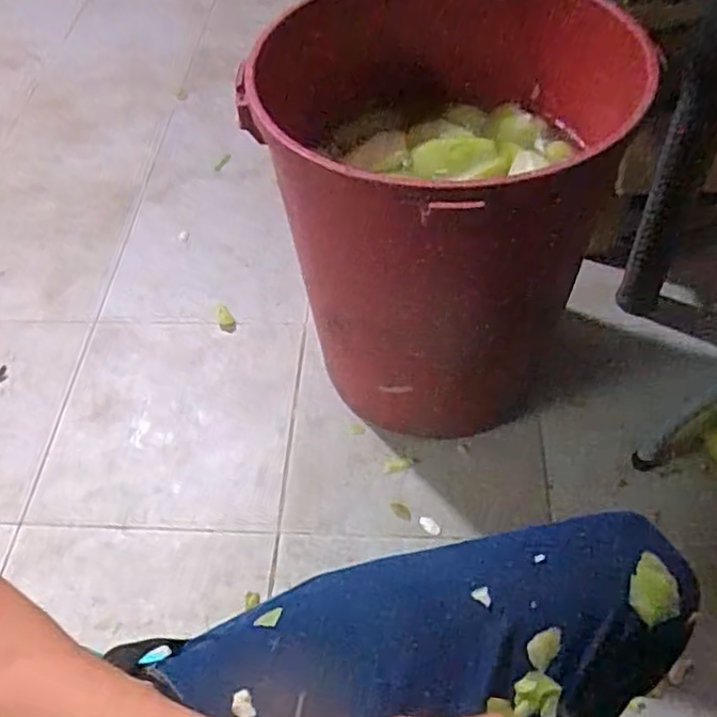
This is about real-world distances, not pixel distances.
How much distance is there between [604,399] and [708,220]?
39.8 centimetres

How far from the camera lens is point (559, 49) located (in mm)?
772

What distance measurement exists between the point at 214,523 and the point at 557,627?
65.2cm

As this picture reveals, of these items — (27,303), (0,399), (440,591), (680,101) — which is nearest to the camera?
(440,591)

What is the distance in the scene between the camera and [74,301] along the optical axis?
124.0cm

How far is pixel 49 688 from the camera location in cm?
26.2

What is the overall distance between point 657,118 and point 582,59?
0.184m

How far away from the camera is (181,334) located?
3.940ft

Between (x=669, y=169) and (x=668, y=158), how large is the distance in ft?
0.104

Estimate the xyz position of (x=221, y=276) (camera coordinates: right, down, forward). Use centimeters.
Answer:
(-26.2, -15.6, 126.5)

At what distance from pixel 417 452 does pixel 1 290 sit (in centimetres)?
89.7

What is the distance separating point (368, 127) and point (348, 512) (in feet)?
2.003

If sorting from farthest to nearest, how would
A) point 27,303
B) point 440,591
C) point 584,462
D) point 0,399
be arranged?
point 27,303, point 0,399, point 584,462, point 440,591

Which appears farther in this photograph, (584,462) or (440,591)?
(584,462)

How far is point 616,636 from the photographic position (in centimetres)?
43.3

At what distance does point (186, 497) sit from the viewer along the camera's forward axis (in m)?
0.990

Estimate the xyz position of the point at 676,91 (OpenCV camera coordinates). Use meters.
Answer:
(0.424, -0.356, 0.881)

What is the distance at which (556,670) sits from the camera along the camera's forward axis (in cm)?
41.7

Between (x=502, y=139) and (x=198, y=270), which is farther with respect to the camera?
(x=198, y=270)

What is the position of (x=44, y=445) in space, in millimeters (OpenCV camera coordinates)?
(-514, 143, 1082)

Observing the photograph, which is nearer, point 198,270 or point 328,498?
point 328,498

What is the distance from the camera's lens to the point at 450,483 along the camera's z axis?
3.411ft

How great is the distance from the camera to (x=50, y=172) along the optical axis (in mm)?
1496
